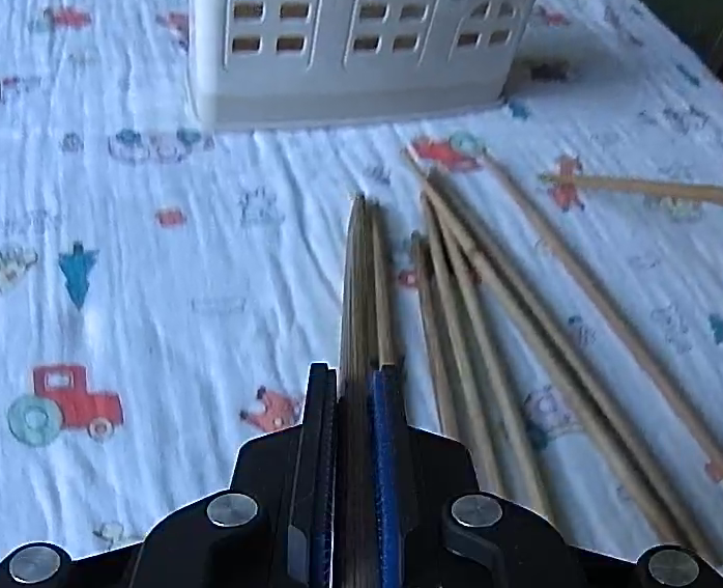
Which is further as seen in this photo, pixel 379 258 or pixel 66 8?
pixel 66 8

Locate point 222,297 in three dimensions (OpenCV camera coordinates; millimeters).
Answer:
(-59, 2, 268)

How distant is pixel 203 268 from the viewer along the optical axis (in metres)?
0.28

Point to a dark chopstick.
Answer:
(355, 301)

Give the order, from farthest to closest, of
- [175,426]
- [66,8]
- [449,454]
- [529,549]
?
[66,8] > [175,426] > [449,454] > [529,549]

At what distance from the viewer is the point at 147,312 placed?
25.7cm

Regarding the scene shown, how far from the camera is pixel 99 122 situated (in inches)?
12.62

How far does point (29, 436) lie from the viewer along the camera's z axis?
8.50 inches

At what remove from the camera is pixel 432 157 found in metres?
0.35

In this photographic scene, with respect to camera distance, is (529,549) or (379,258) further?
(379,258)

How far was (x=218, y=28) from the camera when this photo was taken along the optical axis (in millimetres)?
283

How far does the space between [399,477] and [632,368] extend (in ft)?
0.77

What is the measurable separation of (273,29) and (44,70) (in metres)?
0.16

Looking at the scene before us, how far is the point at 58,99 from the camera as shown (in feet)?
1.07

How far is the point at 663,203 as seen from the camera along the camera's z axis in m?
0.36

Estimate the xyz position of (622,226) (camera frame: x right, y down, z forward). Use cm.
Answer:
(14.7, -3.5, 33.8)

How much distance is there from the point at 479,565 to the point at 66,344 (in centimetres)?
21.5

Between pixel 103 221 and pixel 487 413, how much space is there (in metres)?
0.19
